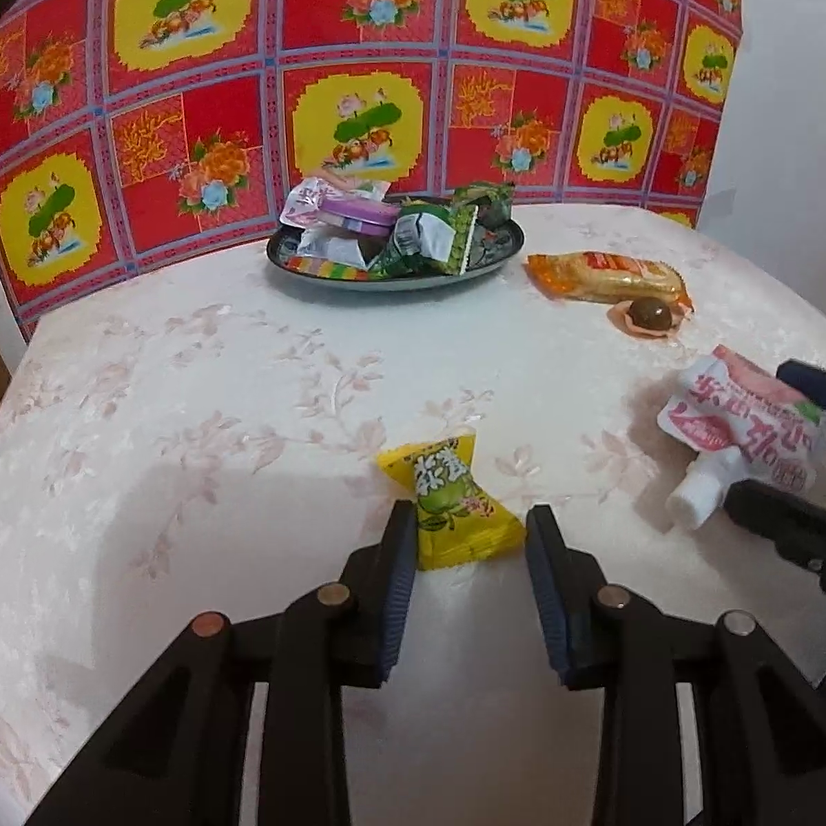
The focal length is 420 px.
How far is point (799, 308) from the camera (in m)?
0.265
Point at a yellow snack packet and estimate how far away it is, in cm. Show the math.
Position in the image: (461, 525)
Opposite edges: (430, 444), (476, 560)
Span in pixels = √((476 - 430)² + (560 - 444)²) = 125 px
Real span ≈ 3.8 cm
Distance = focal length · real span / span in pixels = 420 · 3.8 / 125 = 12.8 cm
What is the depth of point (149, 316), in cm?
21.5
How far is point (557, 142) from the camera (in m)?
0.380
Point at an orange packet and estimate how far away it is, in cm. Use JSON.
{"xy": [592, 276], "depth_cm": 23.8}
